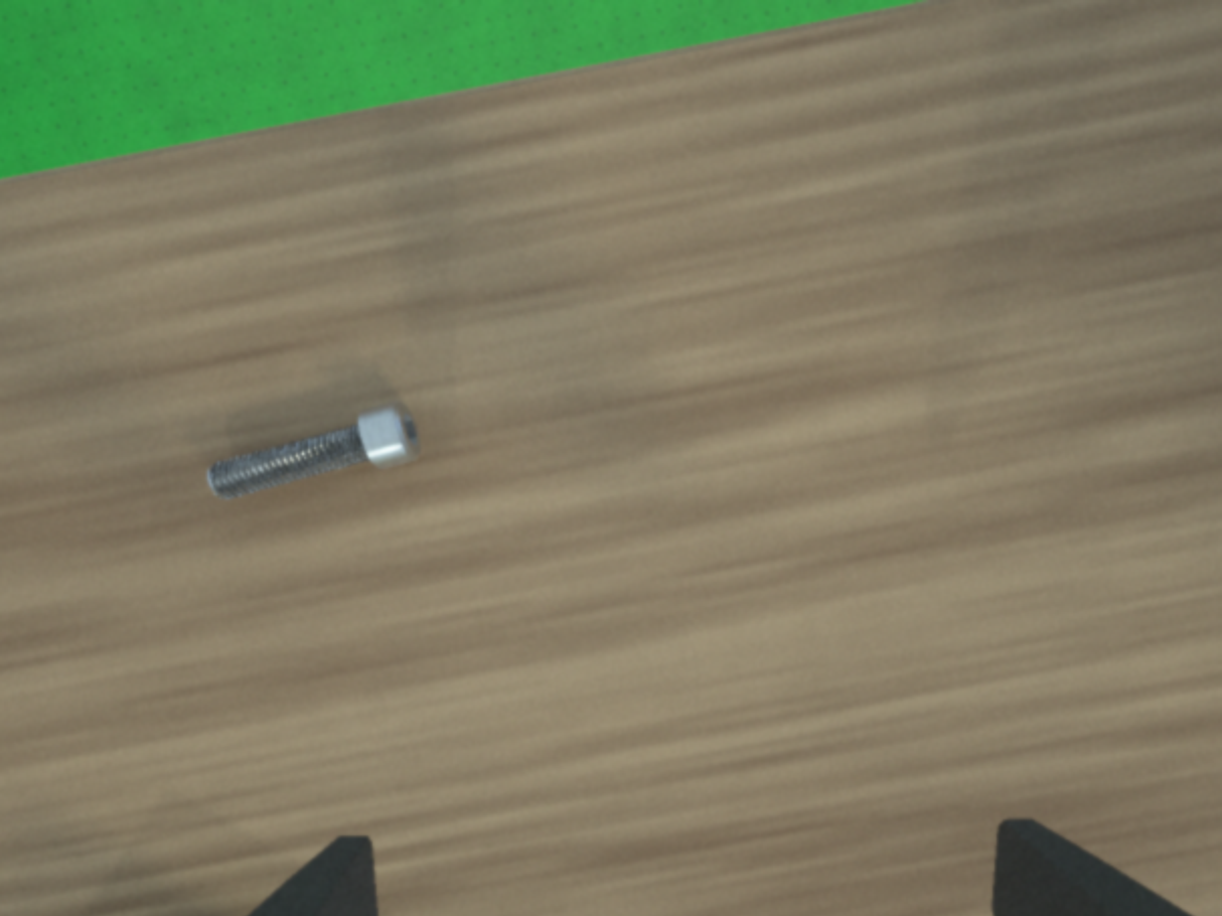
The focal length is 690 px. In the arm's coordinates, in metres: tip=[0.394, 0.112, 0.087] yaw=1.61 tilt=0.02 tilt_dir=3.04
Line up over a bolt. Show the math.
Bolt: pixel (323, 453)
Going straight down, the gripper lands at: (659, 709)
Offset right in the picture ≈ -0.066 m
Offset up in the picture ≈ 0.059 m
Picture right, in the arm's axes = (cos(yaw), sin(yaw)) = (cos(1.61), sin(1.61)) = (-0.039, 0.999)
Picture up, in the arm's axes = (-sin(yaw), cos(yaw)) = (-0.999, -0.039)
Move = offset right × picture right + offset up × picture up = -0.066 × (-0.039, 0.999) + 0.059 × (-0.999, -0.039) = (-0.056, -0.068) m
Goal = tip + move = (0.394, 0.112) + (-0.056, -0.068) = (0.338, 0.044) m
Length of the move = √((-0.056)² + (-0.068)²) = 0.088 m
Lined up to begin with (within 0.02 m)? 0.088 ≥ 0.02, so no
